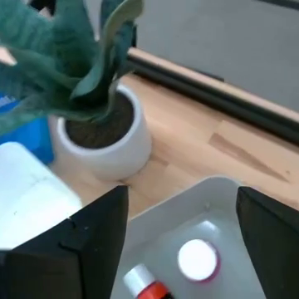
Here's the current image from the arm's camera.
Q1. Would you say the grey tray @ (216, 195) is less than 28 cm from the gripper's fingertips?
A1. Yes.

